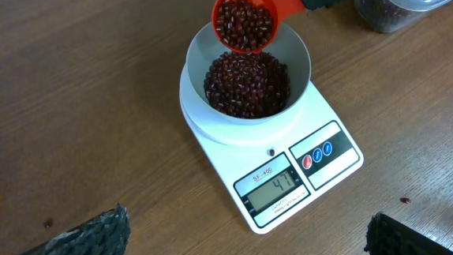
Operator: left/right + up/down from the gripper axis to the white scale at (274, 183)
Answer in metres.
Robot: Right by 0.024 m, down by 0.096 m
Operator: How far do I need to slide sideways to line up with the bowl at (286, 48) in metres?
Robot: Right by 0.037 m
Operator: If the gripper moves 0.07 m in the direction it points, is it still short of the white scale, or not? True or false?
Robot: True
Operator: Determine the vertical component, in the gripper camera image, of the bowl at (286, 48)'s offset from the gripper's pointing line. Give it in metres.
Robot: Up by 0.035 m
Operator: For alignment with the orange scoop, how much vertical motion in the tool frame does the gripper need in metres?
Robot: Up by 0.076 m
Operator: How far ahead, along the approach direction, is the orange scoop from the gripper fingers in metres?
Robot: 0.167 m
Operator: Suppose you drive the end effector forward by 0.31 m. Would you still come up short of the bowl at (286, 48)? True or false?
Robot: False
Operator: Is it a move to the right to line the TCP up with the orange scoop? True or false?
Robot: True
